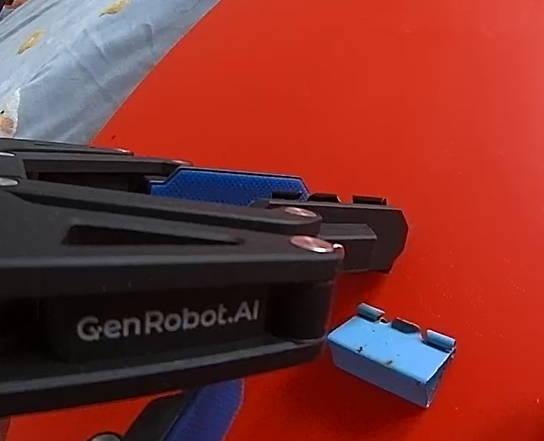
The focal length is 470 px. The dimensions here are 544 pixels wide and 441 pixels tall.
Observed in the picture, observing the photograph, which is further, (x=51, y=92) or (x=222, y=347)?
(x=51, y=92)

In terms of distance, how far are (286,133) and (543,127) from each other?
110 mm

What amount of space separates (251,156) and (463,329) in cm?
12.1

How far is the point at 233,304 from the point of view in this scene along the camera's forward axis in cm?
6.7

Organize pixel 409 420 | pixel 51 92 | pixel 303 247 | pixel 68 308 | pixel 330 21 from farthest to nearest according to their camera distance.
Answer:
pixel 51 92 > pixel 330 21 > pixel 409 420 > pixel 303 247 > pixel 68 308

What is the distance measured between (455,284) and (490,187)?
0.039 metres

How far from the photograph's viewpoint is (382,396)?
12.6cm

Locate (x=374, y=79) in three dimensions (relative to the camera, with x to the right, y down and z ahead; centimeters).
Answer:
(4.6, -6.6, 20.7)

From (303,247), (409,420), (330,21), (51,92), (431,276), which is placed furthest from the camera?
(51,92)

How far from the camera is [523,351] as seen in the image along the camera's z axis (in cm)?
11.4

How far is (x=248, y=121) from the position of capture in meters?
0.225

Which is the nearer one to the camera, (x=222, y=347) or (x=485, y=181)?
(x=222, y=347)

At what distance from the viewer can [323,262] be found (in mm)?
71

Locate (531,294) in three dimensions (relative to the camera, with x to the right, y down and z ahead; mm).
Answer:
(76, 23, 122)

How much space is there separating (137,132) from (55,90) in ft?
1.174

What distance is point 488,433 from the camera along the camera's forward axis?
0.106m

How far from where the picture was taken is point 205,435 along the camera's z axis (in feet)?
0.302

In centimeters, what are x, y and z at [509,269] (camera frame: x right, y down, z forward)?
(7.2, 1.5, 13.0)

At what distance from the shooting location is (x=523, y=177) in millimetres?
146

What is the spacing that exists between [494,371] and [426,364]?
0.84 inches

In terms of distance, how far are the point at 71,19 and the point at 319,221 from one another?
2.769ft

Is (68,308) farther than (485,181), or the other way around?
(485,181)

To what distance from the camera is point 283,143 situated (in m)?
0.205
